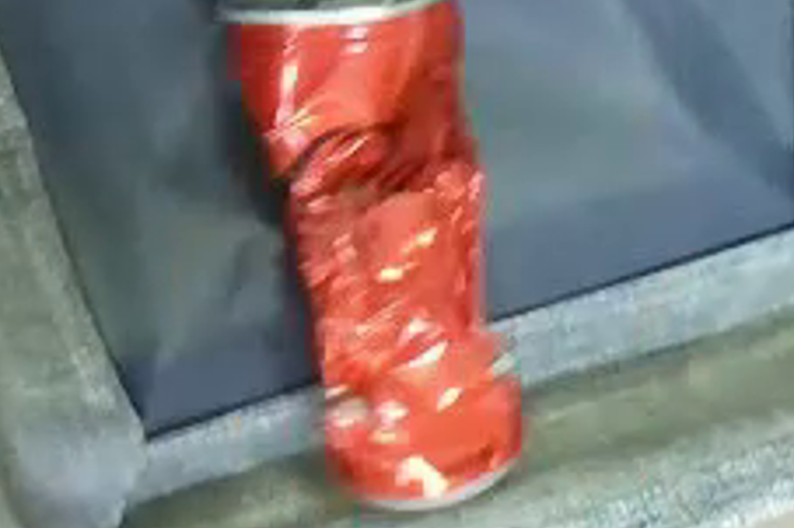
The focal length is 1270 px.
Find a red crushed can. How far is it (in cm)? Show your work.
Location: (372, 239)
Edge pixels: (294, 255), (481, 209)
Apparent size = √((481 - 294)² + (255 - 209)²) = 193 px
True size ≈ 4.2 cm
Distance = focal length × true size / apparent size = 1270 × 4.2 / 193 = 27.6 cm
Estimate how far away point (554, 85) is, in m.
0.319
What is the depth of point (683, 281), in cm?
35.5
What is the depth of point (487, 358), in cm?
29.6
